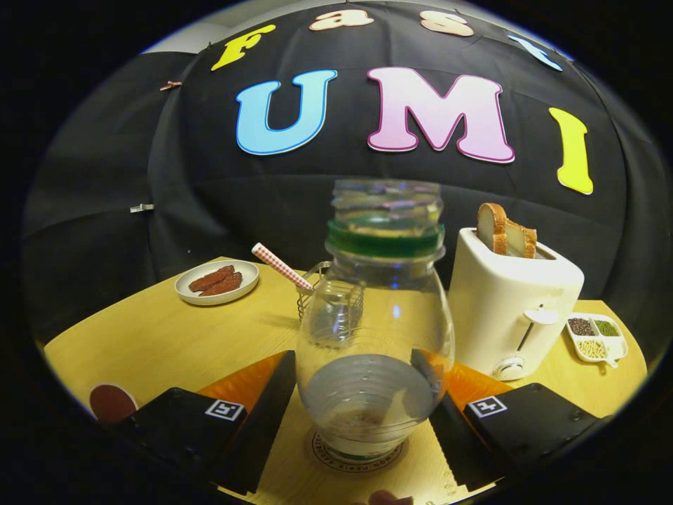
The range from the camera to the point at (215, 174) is 657 millimetres.
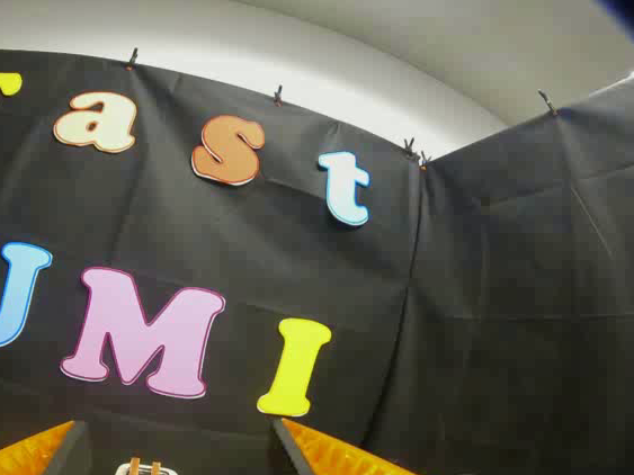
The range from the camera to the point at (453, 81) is 2540 millimetres.
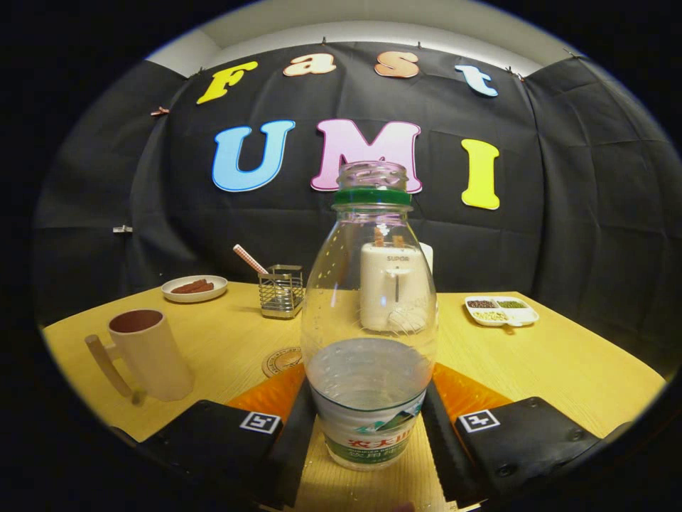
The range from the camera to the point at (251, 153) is 717 millimetres.
